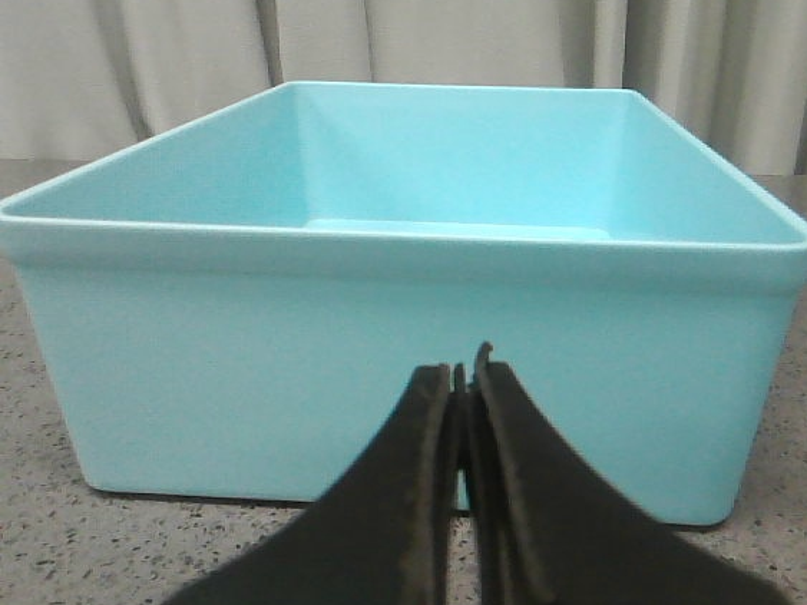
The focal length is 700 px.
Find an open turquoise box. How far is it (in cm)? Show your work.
Pixel: (417, 350)
Edges: (15, 270), (792, 316)
Apparent size = √((792 − 15)² + (316 − 270)²) = 778 px
Actual size ≈ 22.1 cm
Depth = focal length × actual size / apparent size = 700 × 22.1 / 778 = 19.9 cm
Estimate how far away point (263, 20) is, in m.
0.651
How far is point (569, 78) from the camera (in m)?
0.673
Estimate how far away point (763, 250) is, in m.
0.184
